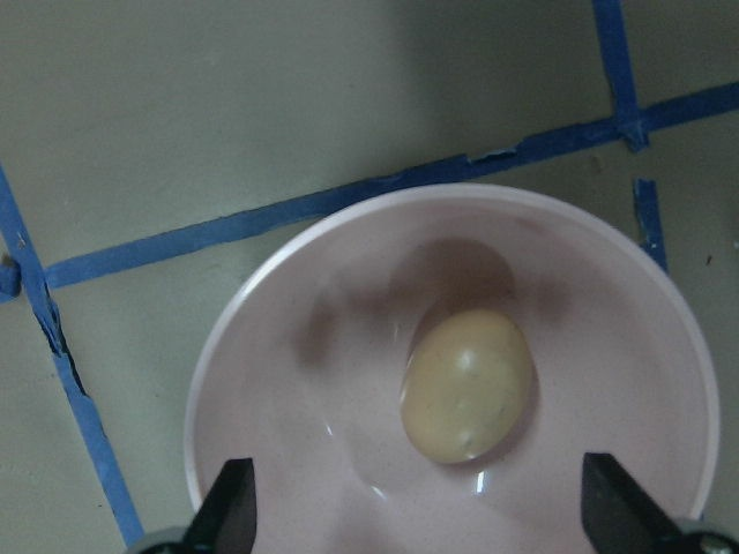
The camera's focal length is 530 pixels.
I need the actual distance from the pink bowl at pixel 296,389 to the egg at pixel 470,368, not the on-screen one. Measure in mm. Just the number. 64
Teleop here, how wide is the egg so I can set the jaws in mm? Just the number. 55
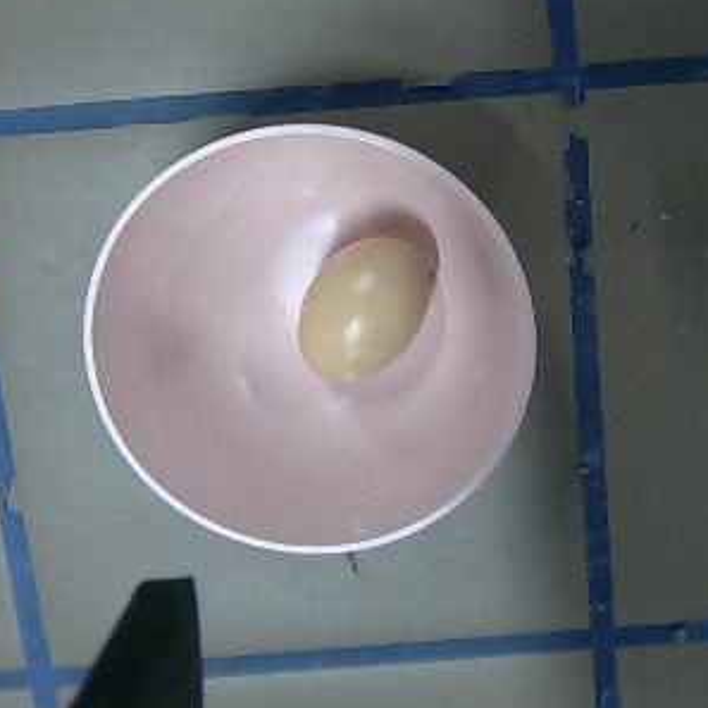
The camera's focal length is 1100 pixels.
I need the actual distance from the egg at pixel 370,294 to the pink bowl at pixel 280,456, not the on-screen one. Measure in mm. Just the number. 65
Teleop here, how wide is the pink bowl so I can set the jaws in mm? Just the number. 146
